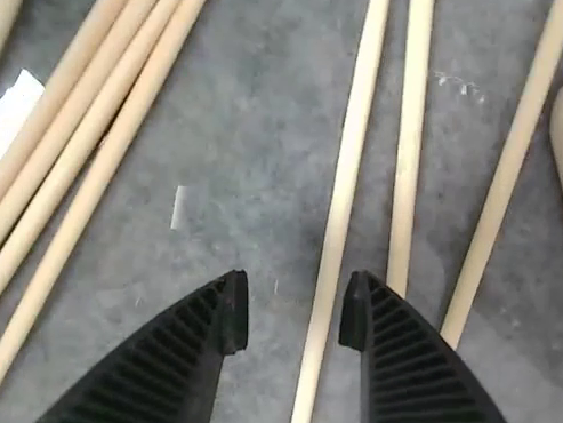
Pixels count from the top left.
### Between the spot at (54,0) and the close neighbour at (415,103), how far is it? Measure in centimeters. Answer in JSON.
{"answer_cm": 9}

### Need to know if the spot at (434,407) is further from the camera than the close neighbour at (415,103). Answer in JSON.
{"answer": false}

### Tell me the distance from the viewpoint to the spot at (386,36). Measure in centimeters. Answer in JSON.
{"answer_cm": 13}

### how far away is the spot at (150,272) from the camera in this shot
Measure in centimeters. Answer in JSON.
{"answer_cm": 14}

